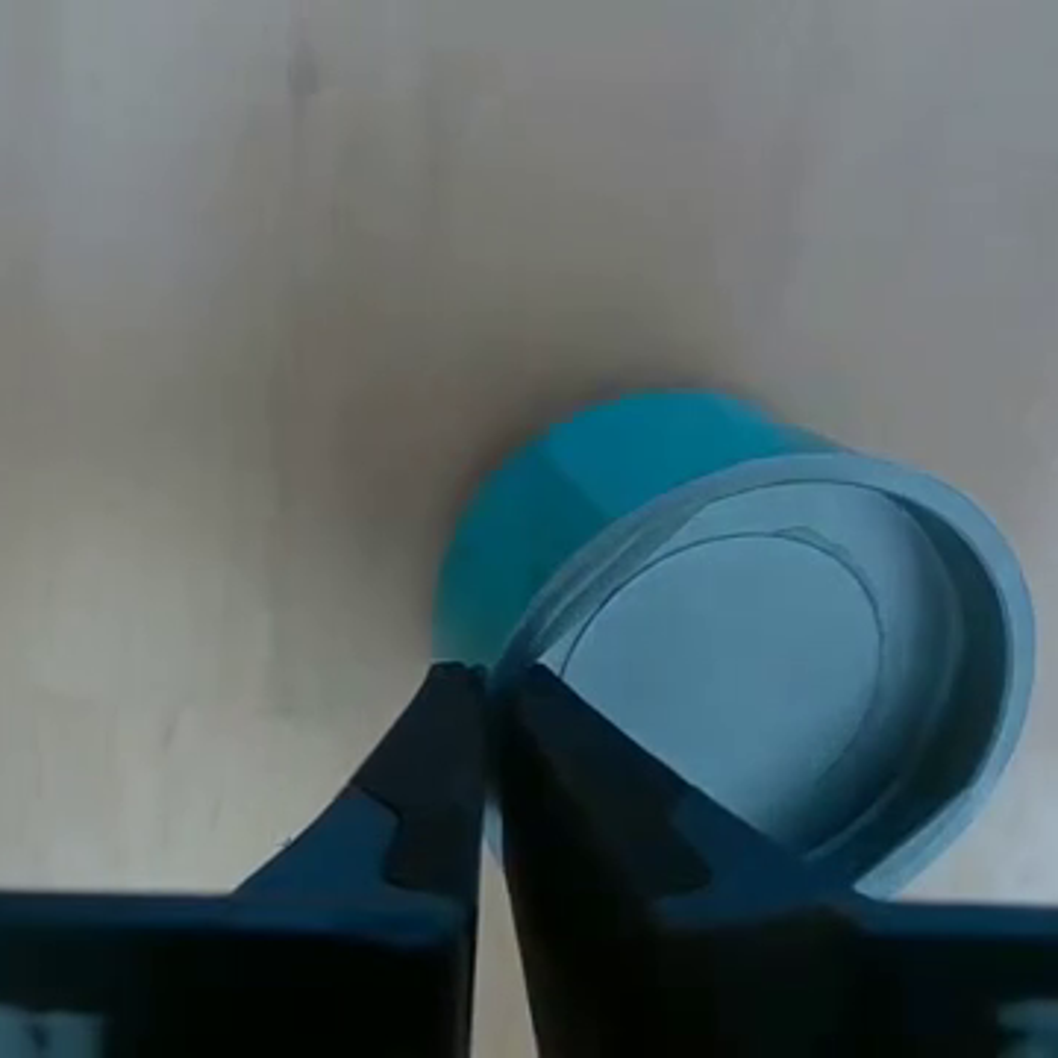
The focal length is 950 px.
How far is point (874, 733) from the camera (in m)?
0.13
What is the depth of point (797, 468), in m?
0.11
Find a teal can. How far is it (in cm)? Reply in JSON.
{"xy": [768, 592], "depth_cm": 12.5}
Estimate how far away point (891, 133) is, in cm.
12.3
